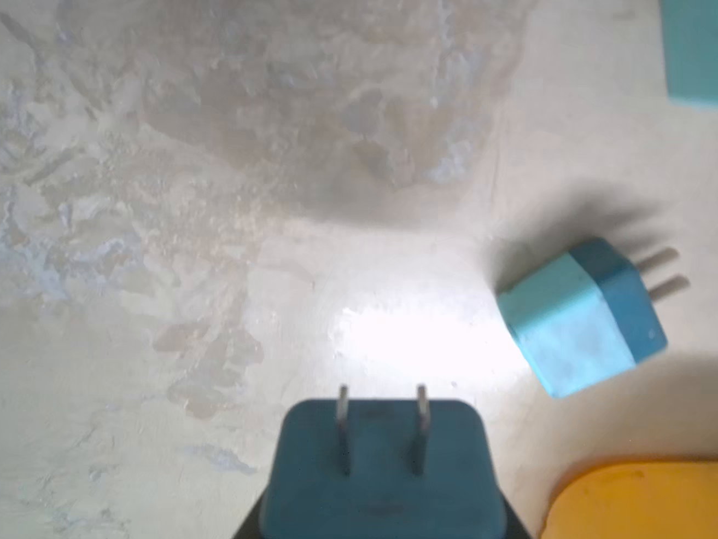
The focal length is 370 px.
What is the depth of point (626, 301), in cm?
12.0
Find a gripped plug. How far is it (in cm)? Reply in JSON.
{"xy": [380, 497], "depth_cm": 6.6}
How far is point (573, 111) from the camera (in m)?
0.122
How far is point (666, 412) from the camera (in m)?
0.173
